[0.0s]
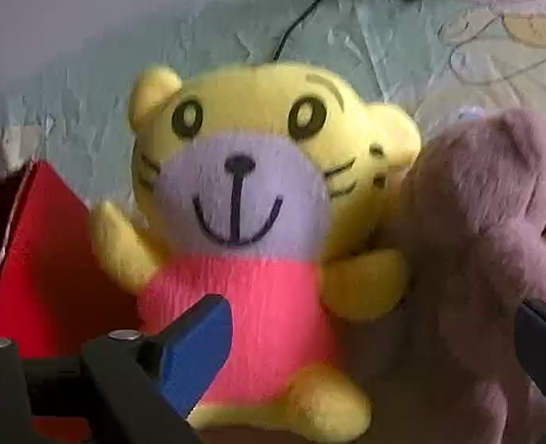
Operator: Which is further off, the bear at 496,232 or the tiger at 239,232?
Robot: The tiger
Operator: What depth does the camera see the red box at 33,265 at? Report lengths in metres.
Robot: 0.304 meters
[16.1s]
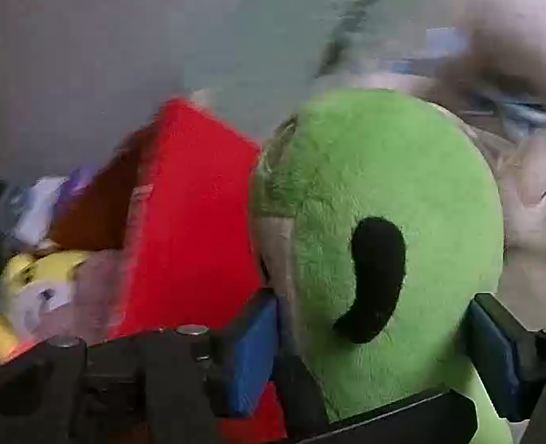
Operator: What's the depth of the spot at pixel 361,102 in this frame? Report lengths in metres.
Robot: 0.127 meters
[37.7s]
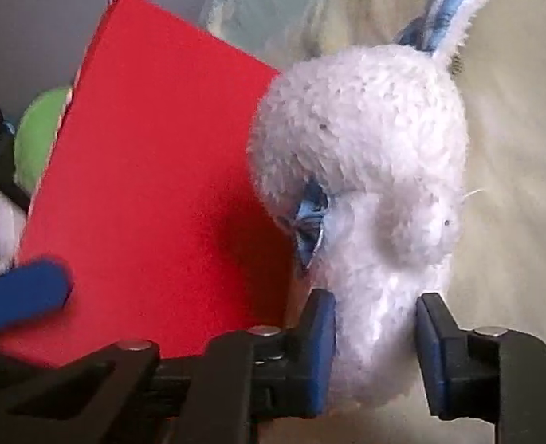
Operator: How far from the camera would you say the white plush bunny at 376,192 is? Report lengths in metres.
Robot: 0.146 meters
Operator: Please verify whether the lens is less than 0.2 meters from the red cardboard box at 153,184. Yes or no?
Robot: No
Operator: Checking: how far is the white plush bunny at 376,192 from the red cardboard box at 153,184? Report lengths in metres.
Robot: 0.143 meters
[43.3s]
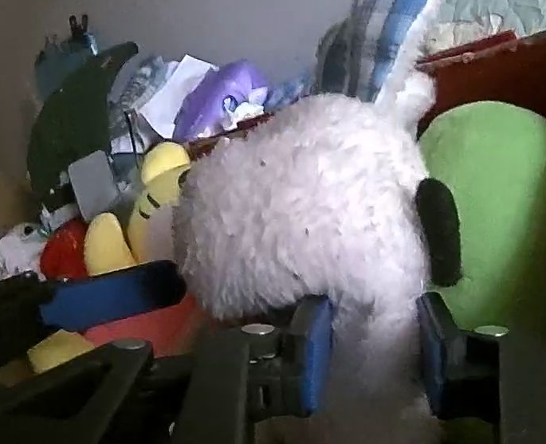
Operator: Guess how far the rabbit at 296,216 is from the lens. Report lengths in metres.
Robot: 0.120 meters
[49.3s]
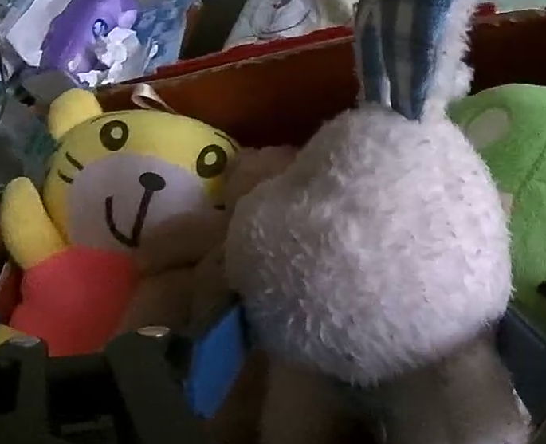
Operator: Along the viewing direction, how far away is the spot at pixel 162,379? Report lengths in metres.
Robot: 0.085 meters
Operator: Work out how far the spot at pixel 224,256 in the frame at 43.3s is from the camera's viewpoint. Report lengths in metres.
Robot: 0.125 meters
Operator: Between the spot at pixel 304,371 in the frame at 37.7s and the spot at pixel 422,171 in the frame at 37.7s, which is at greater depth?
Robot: The spot at pixel 422,171 in the frame at 37.7s
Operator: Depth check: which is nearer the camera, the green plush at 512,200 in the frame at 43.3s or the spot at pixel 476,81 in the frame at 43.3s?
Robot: The green plush at 512,200 in the frame at 43.3s
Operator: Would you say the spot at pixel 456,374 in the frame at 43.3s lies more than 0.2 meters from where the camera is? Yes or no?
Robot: No
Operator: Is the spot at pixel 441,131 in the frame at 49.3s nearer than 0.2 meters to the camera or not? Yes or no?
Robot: Yes
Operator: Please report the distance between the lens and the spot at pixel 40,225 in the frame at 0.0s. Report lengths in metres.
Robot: 0.317 meters
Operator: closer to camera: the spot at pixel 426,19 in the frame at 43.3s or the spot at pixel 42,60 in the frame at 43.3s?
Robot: The spot at pixel 426,19 in the frame at 43.3s
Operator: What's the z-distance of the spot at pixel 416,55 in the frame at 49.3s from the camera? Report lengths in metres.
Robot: 0.121 meters
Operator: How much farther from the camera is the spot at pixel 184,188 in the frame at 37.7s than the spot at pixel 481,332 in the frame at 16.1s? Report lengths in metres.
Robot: 0.159 meters
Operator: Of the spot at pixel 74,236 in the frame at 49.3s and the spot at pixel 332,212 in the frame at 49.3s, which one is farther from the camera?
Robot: The spot at pixel 74,236 in the frame at 49.3s
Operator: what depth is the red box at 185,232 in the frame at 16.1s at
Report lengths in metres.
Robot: 0.315 meters
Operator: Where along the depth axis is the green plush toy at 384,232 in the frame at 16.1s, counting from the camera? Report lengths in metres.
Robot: 0.117 meters
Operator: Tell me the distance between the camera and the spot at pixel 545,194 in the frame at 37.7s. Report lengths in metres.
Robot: 0.163 meters
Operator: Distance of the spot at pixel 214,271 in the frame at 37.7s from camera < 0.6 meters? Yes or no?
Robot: Yes
